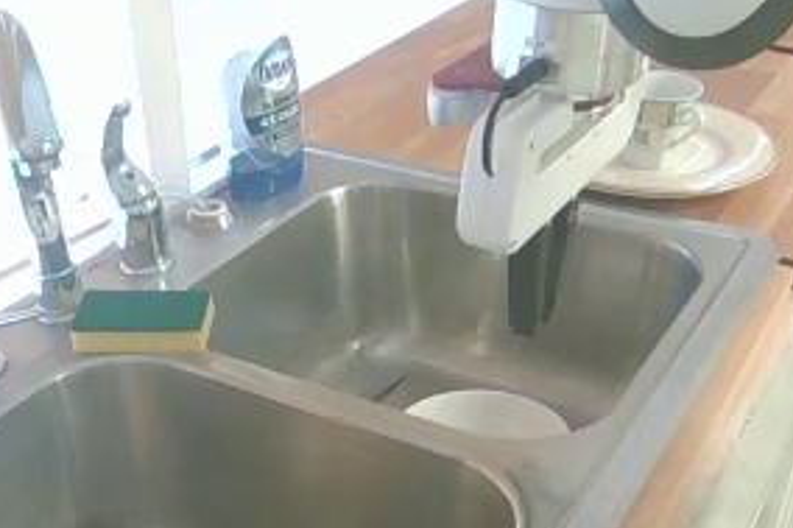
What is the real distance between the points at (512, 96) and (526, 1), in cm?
6.0
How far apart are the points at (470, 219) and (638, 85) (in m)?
0.187
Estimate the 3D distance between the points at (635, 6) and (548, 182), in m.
0.155
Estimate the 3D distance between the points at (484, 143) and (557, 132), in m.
0.061
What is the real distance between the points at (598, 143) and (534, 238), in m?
0.079
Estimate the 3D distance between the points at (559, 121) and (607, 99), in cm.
4.2
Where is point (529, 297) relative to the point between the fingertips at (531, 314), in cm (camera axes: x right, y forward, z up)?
-0.8, -3.6, 0.9
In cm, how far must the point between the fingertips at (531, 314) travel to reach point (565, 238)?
5.8
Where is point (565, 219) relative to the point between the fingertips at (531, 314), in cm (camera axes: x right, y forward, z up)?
1.6, -3.3, 6.1
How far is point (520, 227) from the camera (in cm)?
62.9
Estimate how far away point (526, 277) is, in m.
0.710
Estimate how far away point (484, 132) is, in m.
0.592
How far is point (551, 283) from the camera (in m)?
0.752
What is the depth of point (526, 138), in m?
0.597
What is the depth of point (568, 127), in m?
0.653
